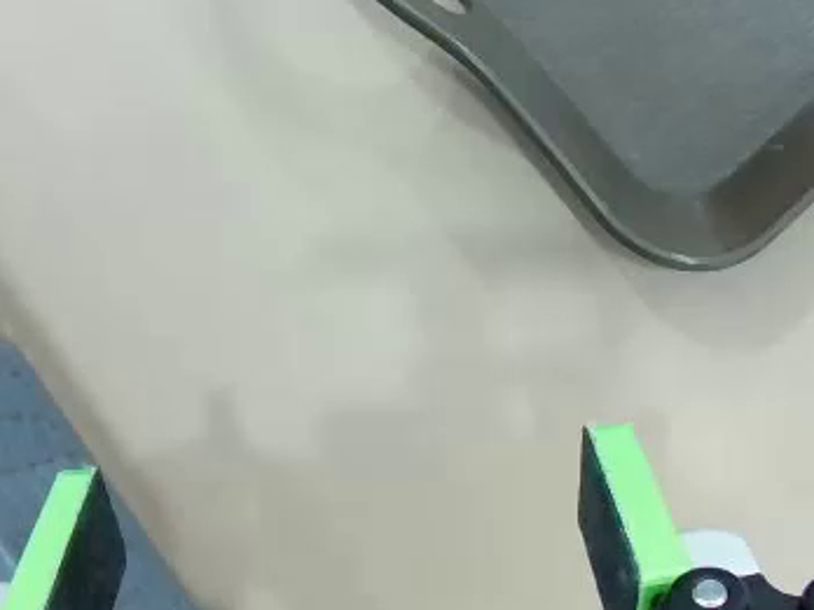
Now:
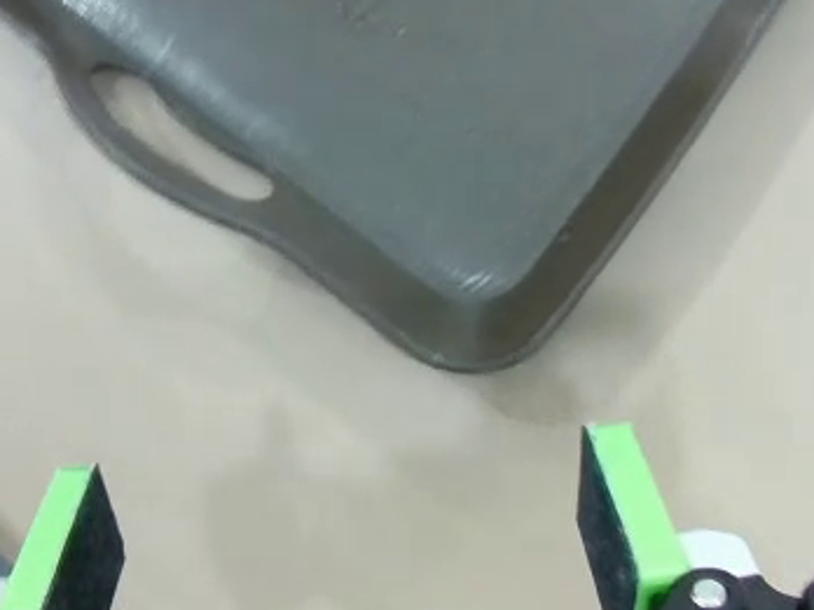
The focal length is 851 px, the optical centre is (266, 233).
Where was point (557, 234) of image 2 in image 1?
[762, 141]
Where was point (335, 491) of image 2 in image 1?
[460, 369]
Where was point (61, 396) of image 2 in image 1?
[148, 193]
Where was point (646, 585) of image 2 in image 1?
on the gripper
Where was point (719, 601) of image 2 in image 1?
on the gripper
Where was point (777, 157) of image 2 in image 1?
out of view
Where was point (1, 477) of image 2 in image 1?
[48, 278]
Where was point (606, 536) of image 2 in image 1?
on the gripper
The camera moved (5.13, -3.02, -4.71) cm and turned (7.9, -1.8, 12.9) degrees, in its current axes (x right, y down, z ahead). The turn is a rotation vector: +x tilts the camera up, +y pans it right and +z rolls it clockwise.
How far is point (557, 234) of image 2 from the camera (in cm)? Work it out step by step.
In image 1: (762, 141)
Lens distortion: too large to triangulate
Depth by eye ≈ 26.6 cm
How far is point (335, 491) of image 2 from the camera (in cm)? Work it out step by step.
In image 1: (460, 369)
Lens distortion: too large to triangulate
Depth by eye ≈ 27.8 cm
